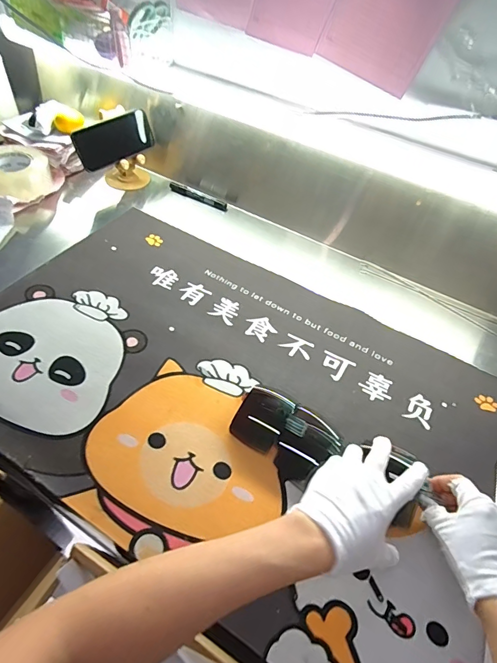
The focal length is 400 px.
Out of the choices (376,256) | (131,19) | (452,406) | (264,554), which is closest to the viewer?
(264,554)

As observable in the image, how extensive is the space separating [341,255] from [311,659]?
2.021ft

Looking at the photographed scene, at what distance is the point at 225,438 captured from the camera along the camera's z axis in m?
0.507

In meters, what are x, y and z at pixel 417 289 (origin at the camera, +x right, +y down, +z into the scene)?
(0.312, -0.077, 0.732)

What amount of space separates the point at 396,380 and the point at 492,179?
0.569 meters

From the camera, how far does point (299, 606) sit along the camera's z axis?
400 mm

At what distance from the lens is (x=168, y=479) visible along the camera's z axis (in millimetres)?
469

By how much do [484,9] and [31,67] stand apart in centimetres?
95.8

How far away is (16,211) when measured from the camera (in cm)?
73.9

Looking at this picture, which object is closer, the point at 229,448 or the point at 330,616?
the point at 330,616

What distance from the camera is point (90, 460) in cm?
47.3

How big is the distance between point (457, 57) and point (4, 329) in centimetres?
73.9

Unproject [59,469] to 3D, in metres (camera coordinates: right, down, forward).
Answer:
(-0.223, 0.163, 0.468)

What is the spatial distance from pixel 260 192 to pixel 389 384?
0.526 meters

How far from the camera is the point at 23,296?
62.7cm

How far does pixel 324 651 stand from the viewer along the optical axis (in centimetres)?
38.1

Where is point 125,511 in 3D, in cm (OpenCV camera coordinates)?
(-13.7, 20.1, 44.5)

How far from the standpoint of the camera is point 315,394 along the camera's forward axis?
562 mm

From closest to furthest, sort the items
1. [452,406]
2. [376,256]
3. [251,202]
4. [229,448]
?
[229,448], [452,406], [251,202], [376,256]

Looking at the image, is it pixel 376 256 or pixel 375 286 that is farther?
pixel 376 256

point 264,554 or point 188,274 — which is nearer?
point 264,554

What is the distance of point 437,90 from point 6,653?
757 mm

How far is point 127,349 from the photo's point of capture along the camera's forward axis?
0.579m
